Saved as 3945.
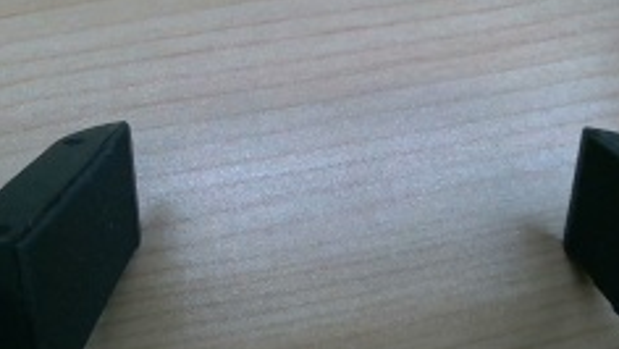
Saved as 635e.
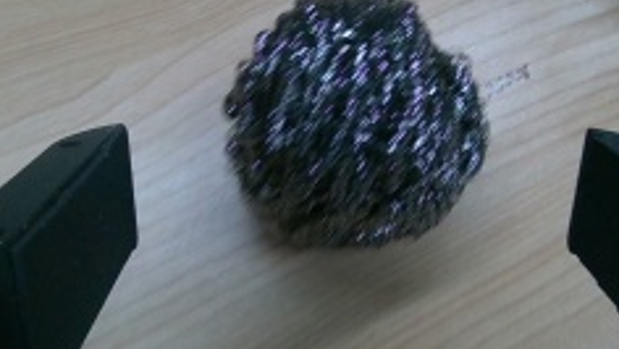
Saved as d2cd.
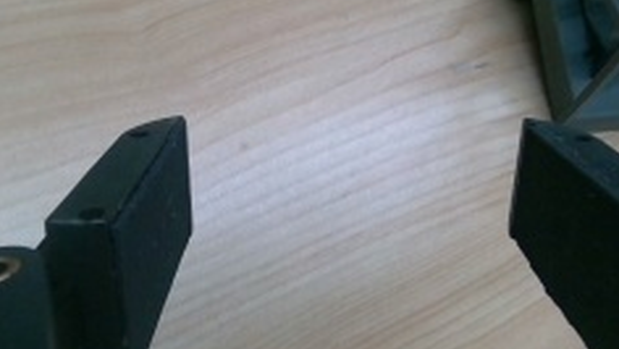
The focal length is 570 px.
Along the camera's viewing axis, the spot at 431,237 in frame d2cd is twenty-two centimetres out.
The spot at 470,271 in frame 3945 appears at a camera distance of eleven centimetres.
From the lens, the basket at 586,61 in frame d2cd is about twenty-four centimetres away.
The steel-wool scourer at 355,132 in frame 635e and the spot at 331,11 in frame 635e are three centimetres apart.
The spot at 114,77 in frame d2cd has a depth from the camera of twenty-three centimetres.
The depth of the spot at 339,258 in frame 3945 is eleven centimetres.
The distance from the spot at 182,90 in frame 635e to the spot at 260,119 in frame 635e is six centimetres.
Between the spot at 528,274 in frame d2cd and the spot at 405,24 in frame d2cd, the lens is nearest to the spot at 528,274 in frame d2cd.
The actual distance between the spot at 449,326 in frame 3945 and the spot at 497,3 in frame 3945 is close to seven centimetres.
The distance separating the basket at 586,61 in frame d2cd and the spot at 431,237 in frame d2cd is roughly ten centimetres.
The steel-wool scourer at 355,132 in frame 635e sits eleven centimetres from the camera.
